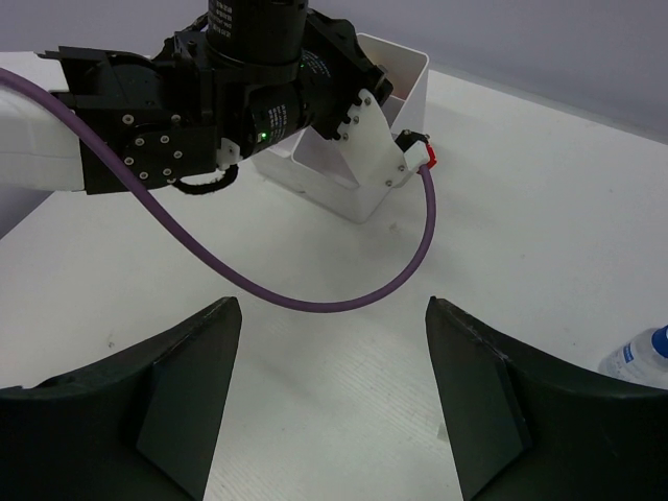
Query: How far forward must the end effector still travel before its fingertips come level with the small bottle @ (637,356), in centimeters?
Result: around 6.0 cm
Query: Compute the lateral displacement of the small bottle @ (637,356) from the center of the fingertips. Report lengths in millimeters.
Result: 232 mm right
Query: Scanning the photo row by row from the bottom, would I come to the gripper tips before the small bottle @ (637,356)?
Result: no
